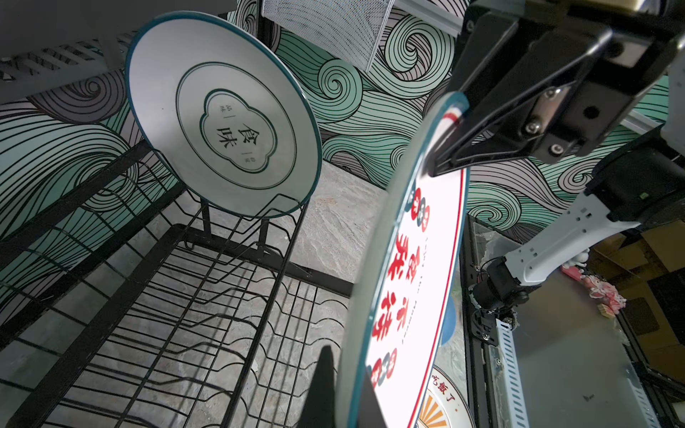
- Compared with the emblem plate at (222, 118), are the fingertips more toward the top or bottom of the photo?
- bottom
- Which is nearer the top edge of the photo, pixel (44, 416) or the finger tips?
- the finger tips
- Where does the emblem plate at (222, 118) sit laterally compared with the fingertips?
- 12.1 centimetres left
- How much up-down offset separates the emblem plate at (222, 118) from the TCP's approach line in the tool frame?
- 6.2 centimetres up
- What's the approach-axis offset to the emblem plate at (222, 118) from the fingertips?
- approximately 20.5 centimetres
